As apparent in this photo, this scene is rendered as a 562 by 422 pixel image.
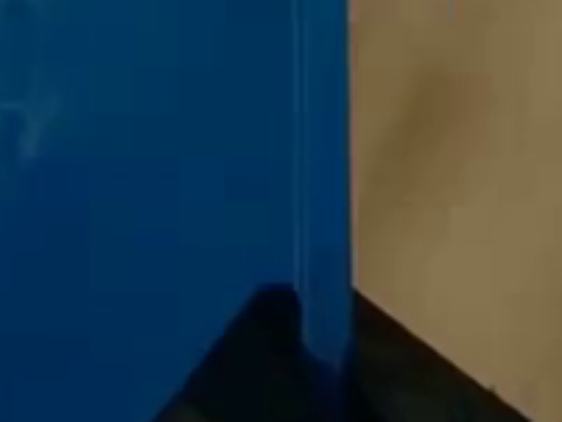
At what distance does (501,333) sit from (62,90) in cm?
27.8

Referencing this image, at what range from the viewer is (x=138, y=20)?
0.184m

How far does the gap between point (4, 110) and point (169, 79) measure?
36 mm

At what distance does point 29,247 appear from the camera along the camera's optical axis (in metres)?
0.179

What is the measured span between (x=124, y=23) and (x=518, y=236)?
0.273 meters

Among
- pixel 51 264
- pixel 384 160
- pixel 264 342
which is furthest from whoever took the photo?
pixel 384 160

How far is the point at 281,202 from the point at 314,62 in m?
0.074

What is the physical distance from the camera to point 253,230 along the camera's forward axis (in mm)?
173

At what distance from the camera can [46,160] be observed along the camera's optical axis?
0.597ft

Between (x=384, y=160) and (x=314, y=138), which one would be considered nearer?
(x=314, y=138)

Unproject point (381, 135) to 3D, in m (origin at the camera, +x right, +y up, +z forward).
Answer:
(0.045, 0.035, 0.419)

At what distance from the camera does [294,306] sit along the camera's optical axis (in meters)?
0.099

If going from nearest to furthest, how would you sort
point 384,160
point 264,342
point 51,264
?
1. point 264,342
2. point 51,264
3. point 384,160

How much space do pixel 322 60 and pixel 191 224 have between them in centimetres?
8.0

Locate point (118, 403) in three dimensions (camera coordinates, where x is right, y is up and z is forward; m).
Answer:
(-0.031, -0.036, 0.171)

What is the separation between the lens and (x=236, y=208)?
17.4cm

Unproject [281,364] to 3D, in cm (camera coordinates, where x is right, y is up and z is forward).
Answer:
(0.0, -1.4, 8.3)

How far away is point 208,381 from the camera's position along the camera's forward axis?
0.078 m

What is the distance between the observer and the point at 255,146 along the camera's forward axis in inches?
6.92

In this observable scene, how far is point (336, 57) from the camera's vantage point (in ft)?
0.331
